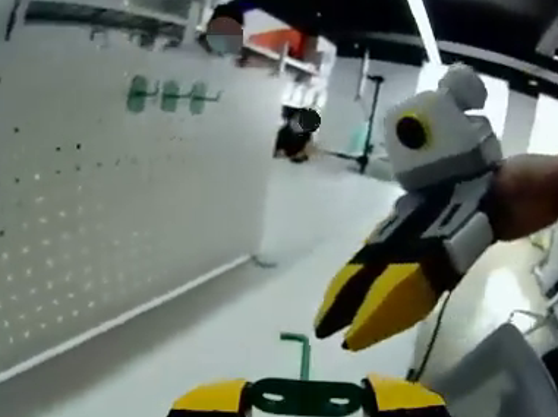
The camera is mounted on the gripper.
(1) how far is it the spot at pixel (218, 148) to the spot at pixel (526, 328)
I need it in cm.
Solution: 243.0
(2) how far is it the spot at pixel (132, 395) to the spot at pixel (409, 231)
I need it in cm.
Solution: 33.5
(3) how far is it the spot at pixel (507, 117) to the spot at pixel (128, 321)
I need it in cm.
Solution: 560.3
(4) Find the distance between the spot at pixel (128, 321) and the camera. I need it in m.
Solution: 0.405
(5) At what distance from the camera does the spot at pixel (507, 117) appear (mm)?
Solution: 3972
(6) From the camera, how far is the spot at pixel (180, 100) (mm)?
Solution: 398
